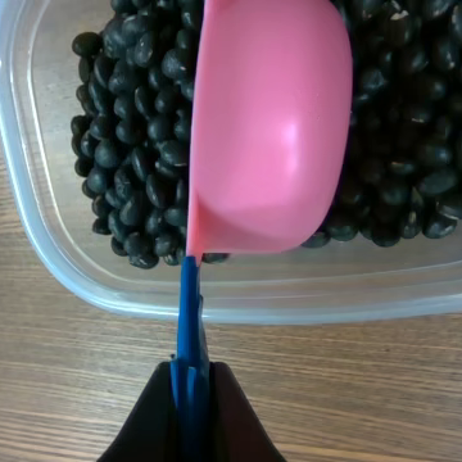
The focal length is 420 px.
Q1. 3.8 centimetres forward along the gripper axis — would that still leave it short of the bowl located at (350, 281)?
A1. Yes

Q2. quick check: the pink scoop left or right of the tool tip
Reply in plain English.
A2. Horizontally, the pink scoop is offset from the gripper to the right.

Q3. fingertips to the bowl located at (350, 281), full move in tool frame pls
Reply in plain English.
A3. The fingertips will meet the bowl located at (350, 281) after a gripper-frame move of 6.6 centimetres right, 2.2 centimetres down and 8.1 centimetres forward.

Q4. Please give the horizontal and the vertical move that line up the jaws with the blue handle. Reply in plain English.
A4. Lining up the fingers on the blue handle means moving them 0.0 centimetres left and 1.5 centimetres up.

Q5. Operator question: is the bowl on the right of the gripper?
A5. Yes

